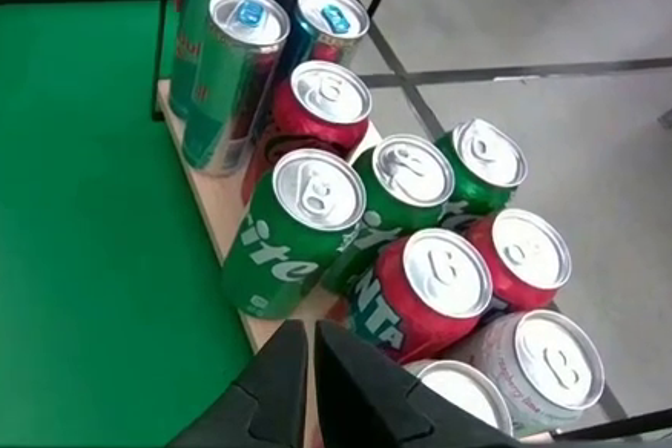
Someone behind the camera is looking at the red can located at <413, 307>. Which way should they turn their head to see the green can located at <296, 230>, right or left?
Left.

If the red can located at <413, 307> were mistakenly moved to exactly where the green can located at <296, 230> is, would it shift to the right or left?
Left.

